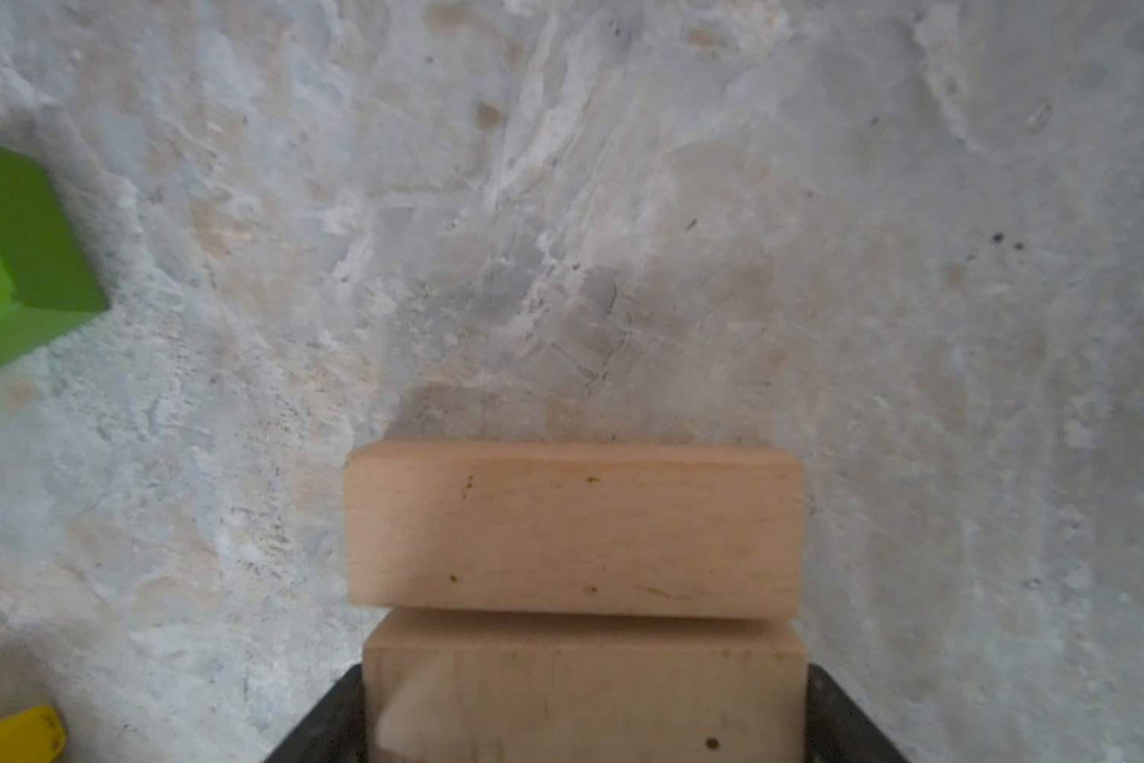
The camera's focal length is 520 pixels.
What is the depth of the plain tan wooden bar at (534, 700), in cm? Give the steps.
Physical size ≈ 7.0 cm
Edge pixels: (366, 695), (804, 710)
Apparent size = sqrt((804 - 366)^2 + (710 - 695)^2) = 438 px
Depth = focal length * physical size / apparent size = 520 * 7.0 / 438 = 8.3 cm
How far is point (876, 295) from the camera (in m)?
0.094
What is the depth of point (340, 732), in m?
0.079
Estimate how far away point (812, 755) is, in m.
0.082
